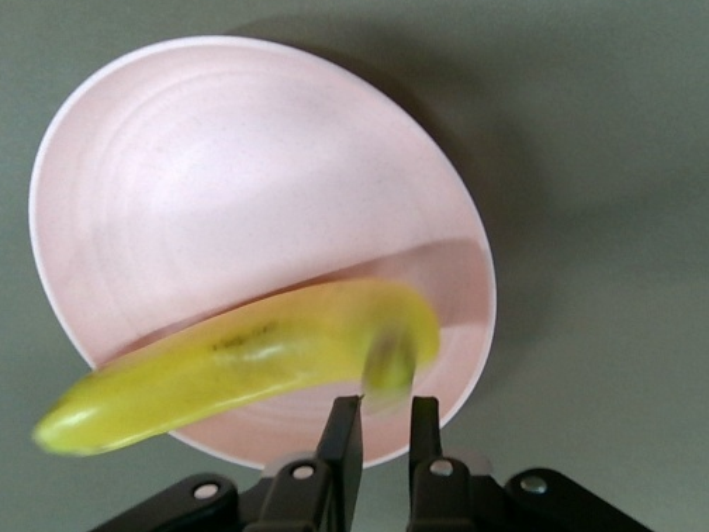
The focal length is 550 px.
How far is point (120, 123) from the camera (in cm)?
21.7
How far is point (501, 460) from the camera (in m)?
0.27
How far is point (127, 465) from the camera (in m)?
0.32
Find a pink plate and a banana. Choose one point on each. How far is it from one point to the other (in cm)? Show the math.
Pink plate: at (222, 171), depth ≈ 22.6 cm
Banana: at (237, 361), depth ≈ 17.8 cm
Gap across the image ≈ 7.1 cm
Depth gap = 22.6 − 17.8 = 4.8 cm
Straight-line distance = √(gap across the image² + depth gap²) = √(7.1² + 4.8²) = 8.6 cm
